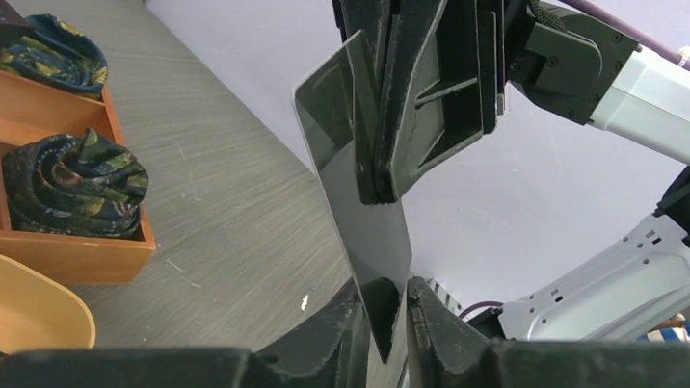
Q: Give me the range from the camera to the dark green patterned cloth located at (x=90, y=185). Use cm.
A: 28.8
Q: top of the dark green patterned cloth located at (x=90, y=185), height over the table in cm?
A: 7.7
